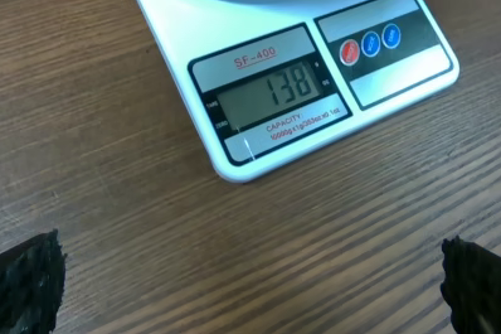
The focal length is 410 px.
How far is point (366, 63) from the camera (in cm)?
21.8
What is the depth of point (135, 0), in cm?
22.9
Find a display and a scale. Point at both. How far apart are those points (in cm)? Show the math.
Display: at (285, 87), depth ≈ 20.3 cm
Scale: at (305, 49), depth ≈ 21.1 cm
Difference across the image ≈ 2.3 cm
Depth difference = 21.1 - 20.3 = 0.8 cm
Total distance = √(difference across the image² + depth difference²) = √(2.3² + 0.8²) = 2.4 cm
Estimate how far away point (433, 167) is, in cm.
22.3
